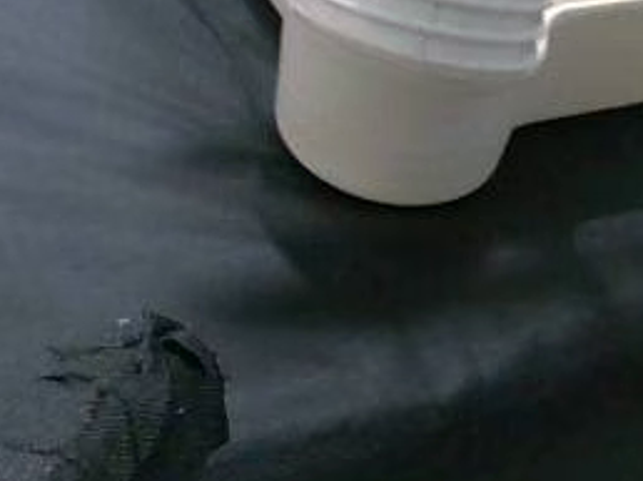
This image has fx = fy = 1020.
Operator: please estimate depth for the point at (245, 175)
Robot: approx. 223 mm
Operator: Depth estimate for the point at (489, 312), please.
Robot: approx. 208 mm
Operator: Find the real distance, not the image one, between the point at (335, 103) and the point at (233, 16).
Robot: approx. 63 mm
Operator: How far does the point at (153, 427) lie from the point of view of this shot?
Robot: approx. 86 mm
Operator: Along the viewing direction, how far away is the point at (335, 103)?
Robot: approx. 210 mm
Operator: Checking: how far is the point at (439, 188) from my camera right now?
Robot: approx. 224 mm
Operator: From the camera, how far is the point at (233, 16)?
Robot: approx. 261 mm
